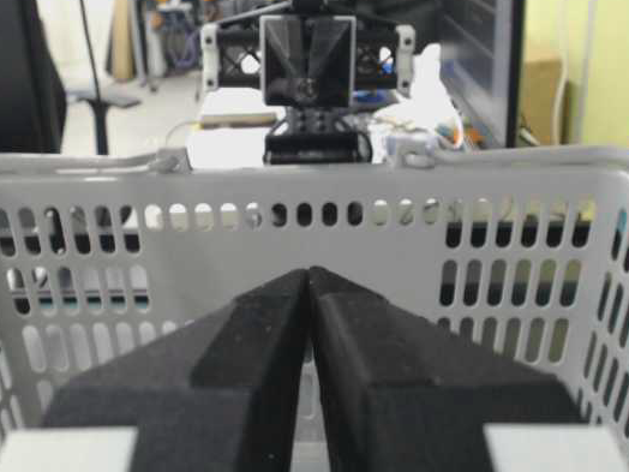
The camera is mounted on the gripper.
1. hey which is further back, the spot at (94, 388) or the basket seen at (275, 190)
The basket seen at (275, 190)
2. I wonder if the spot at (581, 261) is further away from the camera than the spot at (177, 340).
Yes
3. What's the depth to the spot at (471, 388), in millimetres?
86 mm
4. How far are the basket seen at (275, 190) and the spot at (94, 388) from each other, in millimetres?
305 mm
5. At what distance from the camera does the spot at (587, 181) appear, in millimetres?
391 mm
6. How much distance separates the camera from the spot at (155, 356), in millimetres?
99 mm
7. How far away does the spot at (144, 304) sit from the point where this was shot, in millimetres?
404 mm
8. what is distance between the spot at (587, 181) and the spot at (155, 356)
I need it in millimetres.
334 mm
